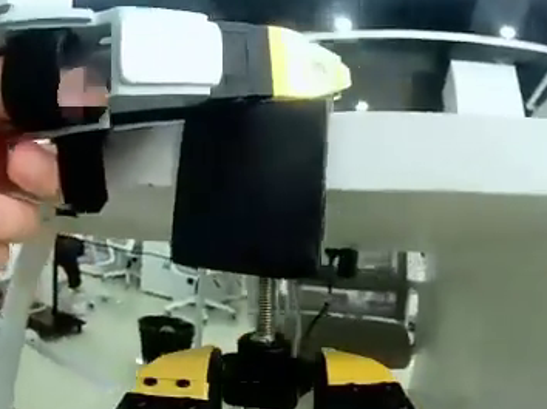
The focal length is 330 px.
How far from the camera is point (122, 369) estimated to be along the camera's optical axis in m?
1.276

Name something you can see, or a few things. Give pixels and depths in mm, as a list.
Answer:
- desk (507, 155): 75 mm
- black fixture (248, 189): 96 mm

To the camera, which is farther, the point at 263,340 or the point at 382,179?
the point at 263,340

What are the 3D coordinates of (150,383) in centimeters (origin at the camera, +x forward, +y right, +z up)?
(7.7, -3.4, -5.0)

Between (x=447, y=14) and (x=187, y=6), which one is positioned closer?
(x=447, y=14)

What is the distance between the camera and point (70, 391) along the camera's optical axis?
95.1 centimetres

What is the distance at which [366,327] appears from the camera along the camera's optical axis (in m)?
1.008

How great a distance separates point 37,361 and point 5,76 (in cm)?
162.2

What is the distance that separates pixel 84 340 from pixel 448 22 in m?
3.866

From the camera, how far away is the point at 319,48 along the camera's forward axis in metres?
0.115

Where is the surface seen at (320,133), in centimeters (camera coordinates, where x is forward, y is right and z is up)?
(9.2, 1.4, 2.0)

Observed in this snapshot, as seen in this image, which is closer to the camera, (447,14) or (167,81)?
(167,81)

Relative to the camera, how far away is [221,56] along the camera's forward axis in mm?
88

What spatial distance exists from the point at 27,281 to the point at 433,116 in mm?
704

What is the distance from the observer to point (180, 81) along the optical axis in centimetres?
8.1

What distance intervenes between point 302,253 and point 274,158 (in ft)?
0.095

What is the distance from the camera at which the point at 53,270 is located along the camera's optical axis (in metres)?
1.642

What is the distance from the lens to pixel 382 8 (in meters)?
2.559
